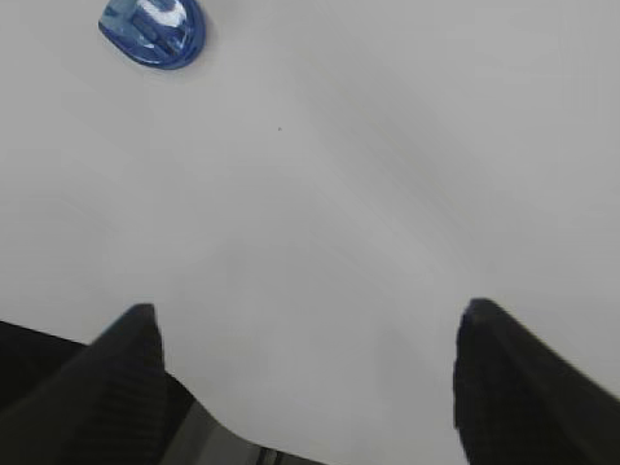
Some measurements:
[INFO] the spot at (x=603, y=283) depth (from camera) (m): 0.284
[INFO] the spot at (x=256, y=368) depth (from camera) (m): 0.302
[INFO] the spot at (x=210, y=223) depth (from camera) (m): 0.290
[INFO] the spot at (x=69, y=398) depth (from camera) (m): 0.087
